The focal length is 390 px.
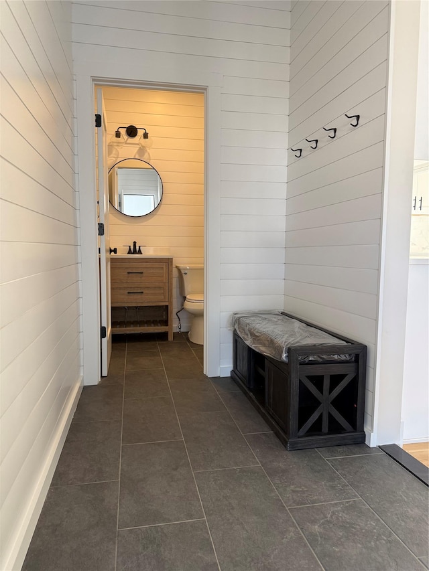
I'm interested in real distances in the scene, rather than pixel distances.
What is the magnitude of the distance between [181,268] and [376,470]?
2778 mm

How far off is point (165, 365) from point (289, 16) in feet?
9.30

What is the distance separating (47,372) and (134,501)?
630mm

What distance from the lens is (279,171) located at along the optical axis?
296 cm

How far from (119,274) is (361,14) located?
282cm

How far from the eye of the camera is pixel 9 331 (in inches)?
44.9

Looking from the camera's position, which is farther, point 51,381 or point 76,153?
point 76,153

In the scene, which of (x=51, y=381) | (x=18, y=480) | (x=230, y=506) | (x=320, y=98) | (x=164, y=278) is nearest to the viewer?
(x=18, y=480)

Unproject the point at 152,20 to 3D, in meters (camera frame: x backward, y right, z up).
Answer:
(-2.65, -0.42, 1.80)

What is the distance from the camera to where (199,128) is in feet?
14.4

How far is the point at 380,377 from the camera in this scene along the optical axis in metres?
1.89

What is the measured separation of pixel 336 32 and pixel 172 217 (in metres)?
2.60

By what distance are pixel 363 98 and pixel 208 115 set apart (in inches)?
46.5

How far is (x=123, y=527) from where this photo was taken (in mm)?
1363

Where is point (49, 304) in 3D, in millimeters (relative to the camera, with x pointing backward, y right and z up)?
(-1720, -727, -83)

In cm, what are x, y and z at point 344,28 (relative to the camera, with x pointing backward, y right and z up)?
(-212, 71, 139)

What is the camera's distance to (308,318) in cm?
260

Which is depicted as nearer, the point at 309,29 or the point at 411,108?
the point at 411,108

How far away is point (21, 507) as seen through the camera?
49.2 inches

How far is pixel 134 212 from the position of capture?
14.2 ft

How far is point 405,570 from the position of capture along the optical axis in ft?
3.89

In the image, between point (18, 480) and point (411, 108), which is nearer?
point (18, 480)

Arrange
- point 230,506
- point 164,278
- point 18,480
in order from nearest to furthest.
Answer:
point 18,480 → point 230,506 → point 164,278
